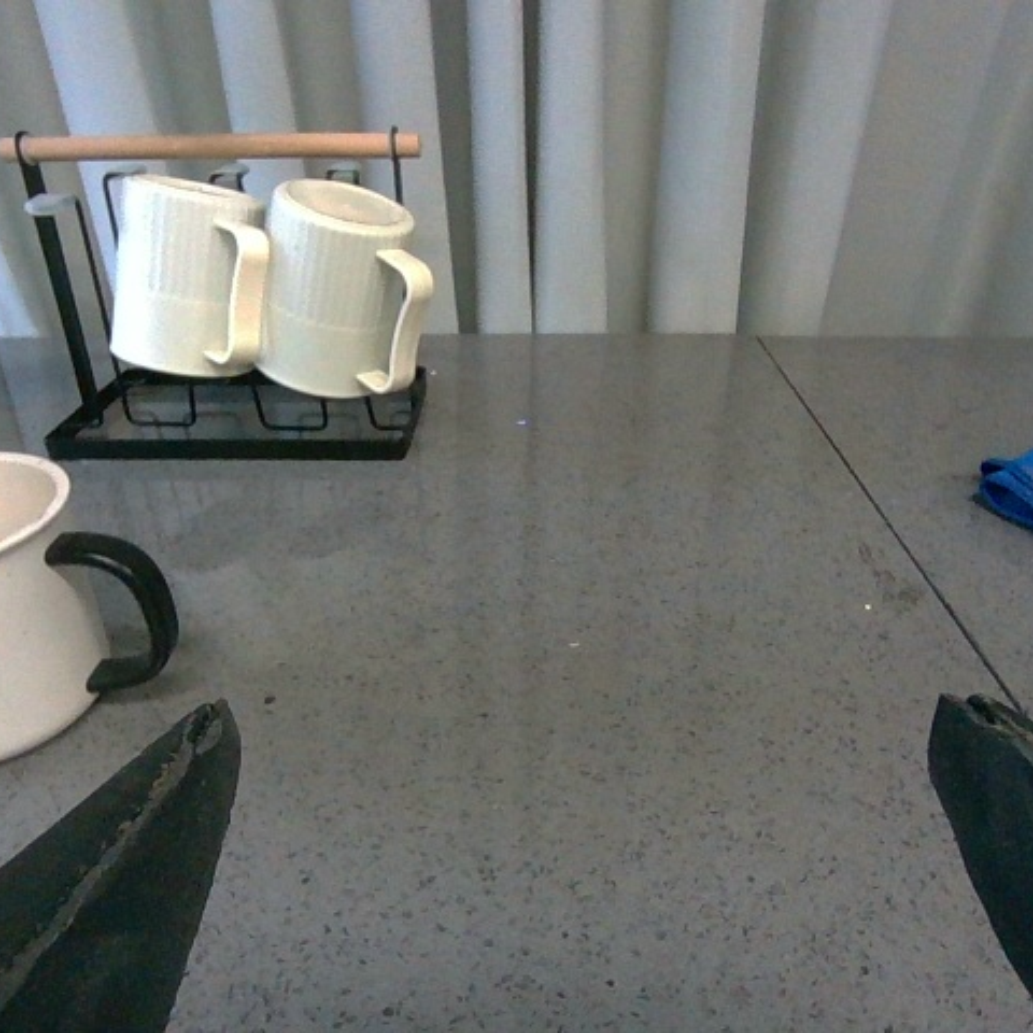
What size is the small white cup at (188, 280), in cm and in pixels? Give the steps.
Actual size ≈ 10.3 cm
Edge pixels: (179, 373), (199, 182)
Apparent size = √((199 − 179)² + (373 − 182)²) = 192 px
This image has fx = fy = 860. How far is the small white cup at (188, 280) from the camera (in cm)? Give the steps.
Distance = focal length × actual size ÷ apparent size = 860 × 10.3 ÷ 192 = 46.1 cm
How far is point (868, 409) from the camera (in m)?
0.593
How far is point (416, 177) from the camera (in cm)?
68.4
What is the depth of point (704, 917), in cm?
25.4
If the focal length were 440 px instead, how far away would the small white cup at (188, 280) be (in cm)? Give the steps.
Distance = focal length × actual size ÷ apparent size = 440 × 10.3 ÷ 192 = 23.6 cm
